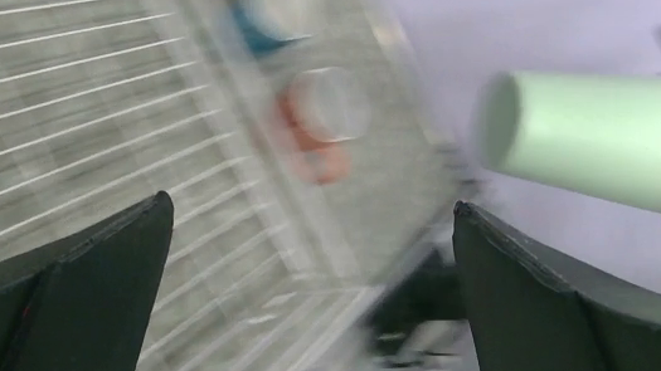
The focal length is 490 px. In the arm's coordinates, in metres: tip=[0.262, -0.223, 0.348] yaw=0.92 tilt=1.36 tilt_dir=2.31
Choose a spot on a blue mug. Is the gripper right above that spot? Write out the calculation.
Blue mug: at (277, 8)
Spot straight below the gripper: (44, 299)
Gap right in the picture ≈ 0.133 m
Gap up in the picture ≈ 0.299 m
Picture right, in the arm's axes = (cos(yaw), sin(yaw)) = (cos(0.92), sin(0.92)) = (0.606, 0.796)
Picture up, in the arm's axes = (-sin(yaw), cos(yaw)) = (-0.796, 0.606)
Move = gap right * picture right + gap up * picture up = 0.133 * (0.606, 0.796) + 0.299 * (-0.796, 0.606) = (-0.157, 0.287) m
Target = tip + move = (0.262, -0.223) + (-0.157, 0.287) = (0.105, 0.064) m
Distance to move = sqrt((-0.157)^2 + 0.287^2) = 0.327 m
Lined up (within 0.02 m)? 0.327 >= 0.02, so no
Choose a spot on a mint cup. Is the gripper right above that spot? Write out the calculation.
Mint cup: at (647, 143)
Spot straight below the gripper: (44, 299)
Gap right in the picture ≈ 0.207 m
Gap up in the picture ≈ 0.072 m
Picture right, in the arm's axes = (cos(yaw), sin(yaw)) = (cos(0.92), sin(0.92)) = (0.606, 0.796)
Picture up, in the arm's axes = (-sin(yaw), cos(yaw)) = (-0.796, 0.606)
Move = gap right * picture right + gap up * picture up = 0.207 * (0.606, 0.796) + 0.072 * (-0.796, 0.606) = (0.068, 0.208) m
Target = tip + move = (0.262, -0.223) + (0.068, 0.208) = (0.330, -0.015) m
Distance to move = sqrt(0.068^2 + 0.208^2) = 0.219 m
Lined up (within 0.02 m)? 0.219 >= 0.02, so no
